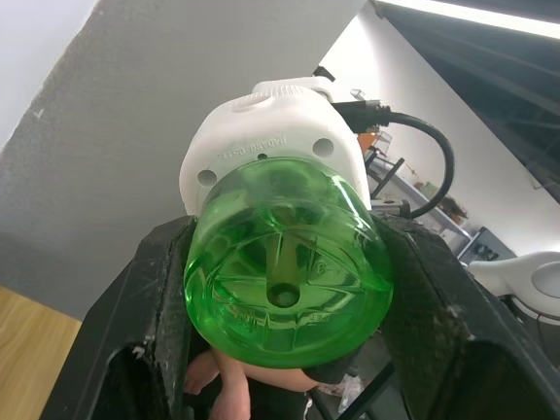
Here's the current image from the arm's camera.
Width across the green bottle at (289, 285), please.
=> 1.6 inches
